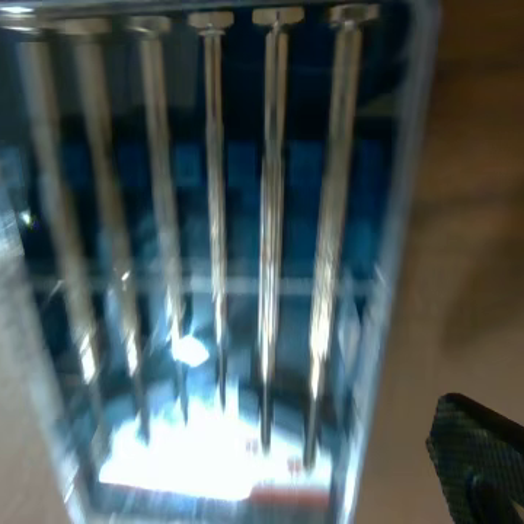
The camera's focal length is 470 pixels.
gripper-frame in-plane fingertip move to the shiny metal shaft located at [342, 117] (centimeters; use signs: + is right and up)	(2, 6)
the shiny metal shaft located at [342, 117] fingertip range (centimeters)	7
